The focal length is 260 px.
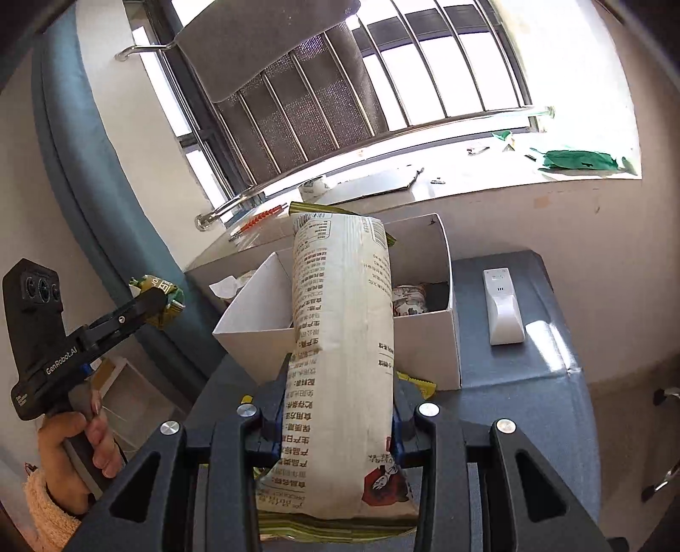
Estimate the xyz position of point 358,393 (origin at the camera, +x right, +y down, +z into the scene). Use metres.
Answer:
(0.008, 0.032, 0.079)

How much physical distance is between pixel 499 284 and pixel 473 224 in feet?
0.394

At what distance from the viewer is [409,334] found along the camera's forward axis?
21.4 cm

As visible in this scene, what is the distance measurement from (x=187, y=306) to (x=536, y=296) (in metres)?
0.806

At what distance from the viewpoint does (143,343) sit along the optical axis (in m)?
0.775

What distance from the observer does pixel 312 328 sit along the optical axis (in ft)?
0.300

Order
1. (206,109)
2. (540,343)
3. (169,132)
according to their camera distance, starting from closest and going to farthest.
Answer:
(540,343) < (169,132) < (206,109)

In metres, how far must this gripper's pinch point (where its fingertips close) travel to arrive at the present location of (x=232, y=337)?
0.206

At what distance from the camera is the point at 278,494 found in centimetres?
6.4

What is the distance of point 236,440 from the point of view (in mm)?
64

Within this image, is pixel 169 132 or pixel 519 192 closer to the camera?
pixel 519 192

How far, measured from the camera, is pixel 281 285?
1.530 ft

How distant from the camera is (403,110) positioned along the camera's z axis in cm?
63.0

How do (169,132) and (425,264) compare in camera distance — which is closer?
(425,264)

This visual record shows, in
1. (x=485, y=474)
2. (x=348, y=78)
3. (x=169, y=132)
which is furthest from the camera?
(x=169, y=132)

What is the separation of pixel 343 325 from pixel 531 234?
432mm

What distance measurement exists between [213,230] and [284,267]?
0.593 meters

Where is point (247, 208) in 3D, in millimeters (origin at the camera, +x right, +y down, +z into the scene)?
(-400, -390, 1102)

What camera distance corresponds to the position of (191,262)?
30.97 inches

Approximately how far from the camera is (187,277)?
2.310 feet

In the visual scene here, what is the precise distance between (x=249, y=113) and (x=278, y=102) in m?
0.126

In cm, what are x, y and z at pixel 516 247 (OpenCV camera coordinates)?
(31.4, -8.1, 37.0)

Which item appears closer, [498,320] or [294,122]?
[498,320]

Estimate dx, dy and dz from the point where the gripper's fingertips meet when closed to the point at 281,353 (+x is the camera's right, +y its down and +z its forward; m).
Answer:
(-0.061, 0.031, 0.154)

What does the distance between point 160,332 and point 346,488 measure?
2.700 ft

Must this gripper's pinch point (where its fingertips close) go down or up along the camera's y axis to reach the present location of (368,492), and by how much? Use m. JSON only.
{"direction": "down", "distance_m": 0.025}

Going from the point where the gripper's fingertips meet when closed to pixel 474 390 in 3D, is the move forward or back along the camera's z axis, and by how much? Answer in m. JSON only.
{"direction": "forward", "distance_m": 0.105}
